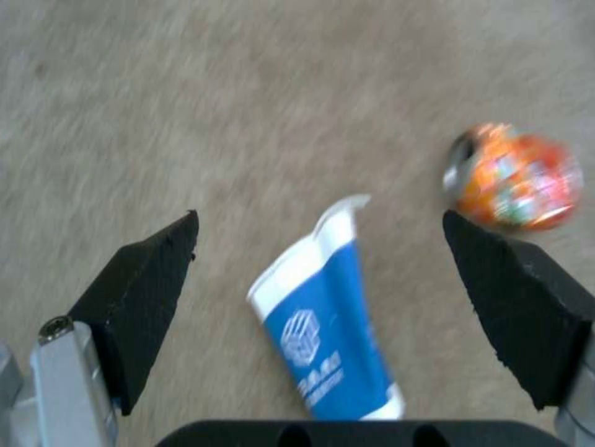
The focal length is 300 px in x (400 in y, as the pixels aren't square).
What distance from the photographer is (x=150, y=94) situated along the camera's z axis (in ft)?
1.151

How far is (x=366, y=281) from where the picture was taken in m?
0.300

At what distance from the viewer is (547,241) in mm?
337

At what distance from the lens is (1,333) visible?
0.820ft

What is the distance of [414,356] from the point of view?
280 millimetres

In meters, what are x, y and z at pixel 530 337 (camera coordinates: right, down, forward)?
(0.064, 0.024, 0.082)

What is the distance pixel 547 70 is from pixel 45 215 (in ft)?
2.152

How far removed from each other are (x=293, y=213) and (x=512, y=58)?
392mm

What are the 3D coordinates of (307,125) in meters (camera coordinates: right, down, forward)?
(0.010, -0.088, 0.359)

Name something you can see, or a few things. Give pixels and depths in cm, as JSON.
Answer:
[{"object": "orange wrapper", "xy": [514, 177], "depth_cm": 30.8}, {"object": "cup", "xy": [323, 310], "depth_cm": 24.5}]

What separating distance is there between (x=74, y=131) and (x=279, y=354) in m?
0.283

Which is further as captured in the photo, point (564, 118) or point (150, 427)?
point (564, 118)

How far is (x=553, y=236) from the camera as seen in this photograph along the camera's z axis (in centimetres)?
34.1

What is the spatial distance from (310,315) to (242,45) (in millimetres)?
287

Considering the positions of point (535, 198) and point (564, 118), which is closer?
point (535, 198)

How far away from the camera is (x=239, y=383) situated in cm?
25.7

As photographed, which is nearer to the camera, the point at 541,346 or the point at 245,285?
the point at 541,346

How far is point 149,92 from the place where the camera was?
35.1 centimetres
